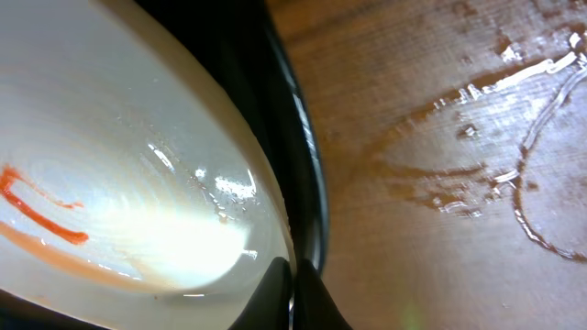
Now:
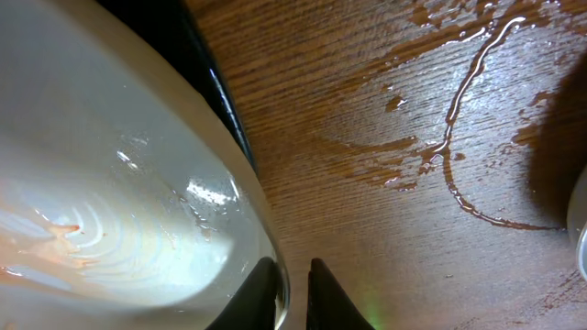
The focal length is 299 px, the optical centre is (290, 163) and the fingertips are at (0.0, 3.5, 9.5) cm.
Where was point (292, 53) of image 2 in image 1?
[367, 83]
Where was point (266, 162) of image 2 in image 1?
[330, 182]
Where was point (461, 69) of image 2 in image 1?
[542, 97]
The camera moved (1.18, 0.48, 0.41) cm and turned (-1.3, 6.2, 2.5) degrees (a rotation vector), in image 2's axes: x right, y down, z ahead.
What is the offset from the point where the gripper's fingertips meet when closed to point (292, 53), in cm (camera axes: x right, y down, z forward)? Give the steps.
In image 1: (367, 83)
Lens distortion: small
Without the rotation = (367, 83) rotated by (1.3, -6.2, -2.5) degrees = (330, 75)
Disparity in x = 330 - 292 = 38 px
Pixels from centre = 330 - 290 = 40 px
Depth = (focal length * move right - pixels from centre * move ahead) / disparity = (299 * 1.18 - 40 * 0.41) / 38 = (352.82 - 16.4) / 38 = 336.42 / 38 = 8.9 cm
Right of the camera = (x - centre x) * depth / focal length = (292 - 290) * 8.9 / 299 = 0.1 cm
Down from the camera = (y - centre y) * depth / focal length = (53 - 163) * 8.9 / 299 = -3.3 cm
From the fingertips = (right, down, depth) - fingertips = (0.1, -3.3, 8.9) - (0.0, 3.5, 9.5) = (0.1, -6.8, -0.6) cm
Between the fingers? no
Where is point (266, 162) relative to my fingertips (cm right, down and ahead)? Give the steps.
In image 1: (330, 182)
Lens distortion: small
Without the rotation = (330, 182) rotated by (1.3, -6.2, -2.5) degrees = (298, 174)
Disparity in x = 298 - 266 = 32 px
Pixels from centre = 298 - 290 = 8 px
Depth = (focal length * move right - pixels from centre * move ahead) / disparity = (299 * 1.18 - 8 * 0.41) / 32 = (352.82 - 3.28) / 32 = 349.54 / 32 = 10.9 cm
Right of the camera = (x - centre x) * depth / focal length = (266 - 290) * 10.9 / 299 = -0.9 cm
Down from the camera = (y - centre y) * depth / focal length = (162 - 163) * 10.9 / 299 = 0.0 cm
From the fingertips = (right, down, depth) - fingertips = (-0.9, 0.0, 10.9) - (0.0, 3.5, 9.5) = (-0.9, -3.5, 1.4) cm
Between the fingers? no
